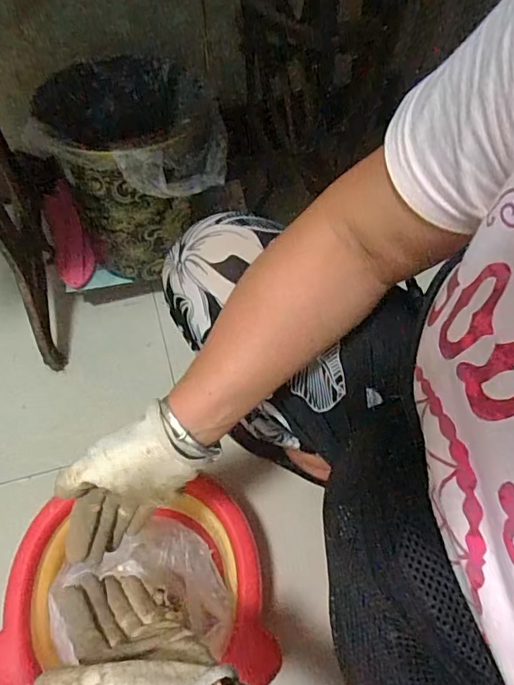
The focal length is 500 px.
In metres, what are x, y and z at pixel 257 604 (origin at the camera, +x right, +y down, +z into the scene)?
(-0.001, 0.305, 0.578)

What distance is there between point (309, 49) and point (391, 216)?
1.131 feet

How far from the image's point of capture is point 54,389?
2.660ft

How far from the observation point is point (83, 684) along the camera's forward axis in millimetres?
331

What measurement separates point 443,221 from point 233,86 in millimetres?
603

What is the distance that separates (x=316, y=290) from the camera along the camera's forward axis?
37.2cm

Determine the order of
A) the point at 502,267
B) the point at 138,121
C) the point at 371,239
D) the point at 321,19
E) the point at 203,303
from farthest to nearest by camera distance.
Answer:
the point at 138,121 → the point at 321,19 → the point at 203,303 → the point at 371,239 → the point at 502,267

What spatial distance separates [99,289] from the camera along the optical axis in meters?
0.835

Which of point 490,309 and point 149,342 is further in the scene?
point 149,342

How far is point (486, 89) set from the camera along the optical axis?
0.247 m

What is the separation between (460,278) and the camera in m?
0.268

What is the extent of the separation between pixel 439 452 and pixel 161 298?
27.25 inches

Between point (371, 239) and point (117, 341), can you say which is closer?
point (371, 239)

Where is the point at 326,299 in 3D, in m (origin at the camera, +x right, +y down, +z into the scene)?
(0.051, -0.031, 0.375)

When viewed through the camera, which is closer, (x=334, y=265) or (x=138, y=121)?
(x=334, y=265)

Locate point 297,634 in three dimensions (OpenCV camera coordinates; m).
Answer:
(0.050, 0.366, 0.626)

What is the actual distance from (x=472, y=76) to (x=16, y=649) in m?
0.654

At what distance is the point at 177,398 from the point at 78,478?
103 mm

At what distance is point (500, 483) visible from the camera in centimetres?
21.9

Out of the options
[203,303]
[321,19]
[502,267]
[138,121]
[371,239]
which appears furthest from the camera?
[138,121]

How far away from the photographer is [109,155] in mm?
597

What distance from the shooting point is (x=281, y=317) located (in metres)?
0.376

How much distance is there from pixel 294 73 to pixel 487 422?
536 millimetres
